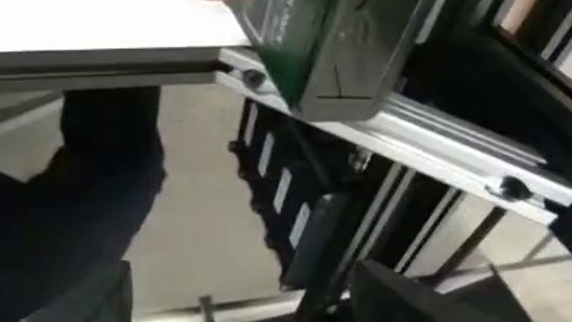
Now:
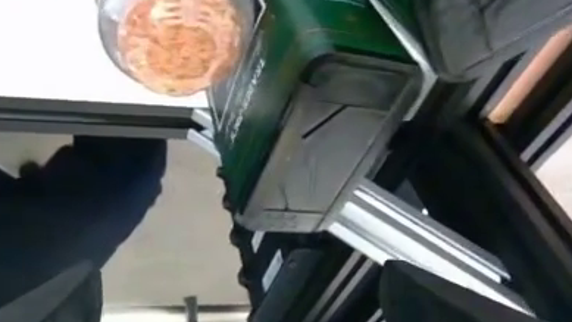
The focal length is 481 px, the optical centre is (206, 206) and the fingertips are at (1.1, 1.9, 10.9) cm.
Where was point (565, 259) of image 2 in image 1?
out of view
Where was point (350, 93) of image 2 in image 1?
out of view
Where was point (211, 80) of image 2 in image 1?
out of view
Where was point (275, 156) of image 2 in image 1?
[329, 38]
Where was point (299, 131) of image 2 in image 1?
[353, 3]
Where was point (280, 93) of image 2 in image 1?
out of view
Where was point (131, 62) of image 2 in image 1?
out of view
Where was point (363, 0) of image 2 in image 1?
out of view
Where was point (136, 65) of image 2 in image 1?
out of view
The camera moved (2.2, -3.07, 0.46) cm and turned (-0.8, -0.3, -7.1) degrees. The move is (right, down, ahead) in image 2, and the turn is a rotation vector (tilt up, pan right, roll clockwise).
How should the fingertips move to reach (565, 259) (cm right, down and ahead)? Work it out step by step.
Match in image 1: out of view, so can't triangulate
Depth by eye ≈ 16.2 cm
Right of the camera ≈ 12.3 cm
Down from the camera ≈ 1.8 cm
From the fingertips = (right, down, depth) − fingertips = (12.3, 1.8, 16.2) − (1.1, 1.9, 10.9) = (11.2, -0.1, 5.3) cm
Would closing now pinch that exact spot? no
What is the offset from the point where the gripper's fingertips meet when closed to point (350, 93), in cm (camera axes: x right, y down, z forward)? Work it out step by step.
Match in image 1: out of view, so can't triangulate
Depth by eye ≈ 11.7 cm
Right of the camera = (x − centre x) × depth / focal length = (350 − 206) × 11.7 / 481 = 3.5 cm
Down from the camera = (y − centre y) × depth / focal length = (93 − 206) × 11.7 / 481 = -2.7 cm
From the fingertips = (right, down, depth) − fingertips = (3.5, -2.7, 11.7) − (1.1, 1.9, 10.9) = (2.4, -4.6, 0.8) cm
Would closing now pinch that exact spot? no
